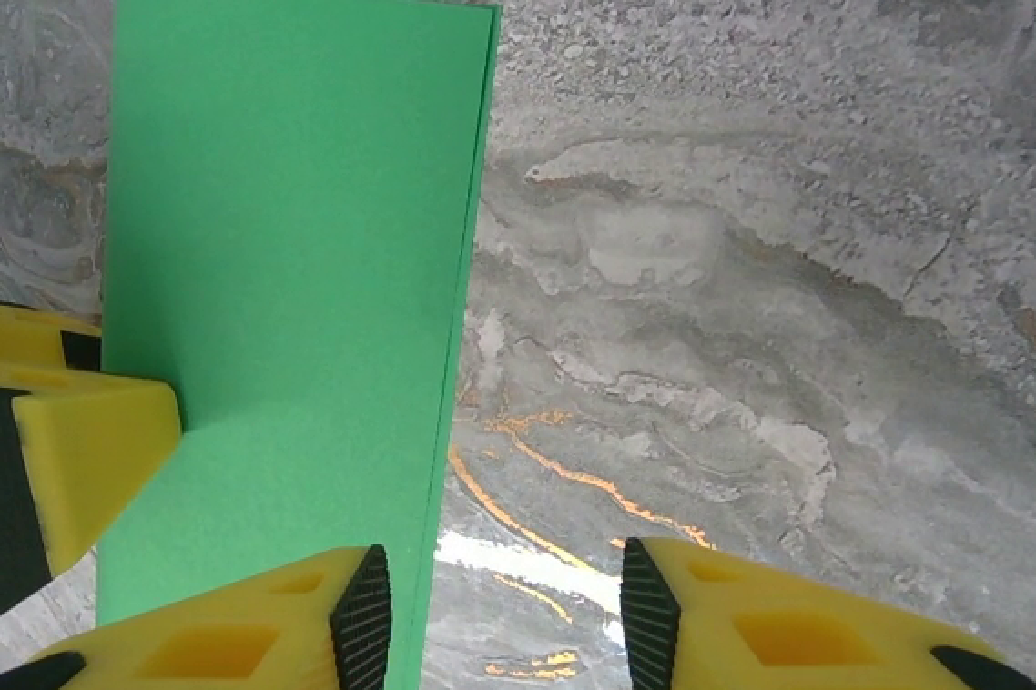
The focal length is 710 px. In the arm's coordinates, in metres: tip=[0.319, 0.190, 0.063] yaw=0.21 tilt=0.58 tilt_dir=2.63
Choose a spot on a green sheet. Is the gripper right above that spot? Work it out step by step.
Green sheet: at (299, 128)
Where the gripper would land: (618, 471)
Error right in the picture ~ -0.063 m
Error up in the picture ~ 0.070 m
Picture right, in the arm's axes = (cos(yaw), sin(yaw)) = (cos(0.21), sin(0.21)) = (0.978, 0.208)
Picture up, in the arm's axes = (-sin(yaw), cos(yaw)) = (-0.208, 0.978)
Move = error right * picture right + error up * picture up = -0.063 * (0.978, 0.208) + 0.070 * (-0.208, 0.978) = (-0.076, 0.055) m
New position = tip + move = (0.319, 0.190) + (-0.076, 0.055) = (0.243, 0.245) m
Length of the move = sqrt((-0.076)**2 + 0.055**2) = 0.094 m
Lined up (within 0.02 m)? 0.094 >= 0.02, so no
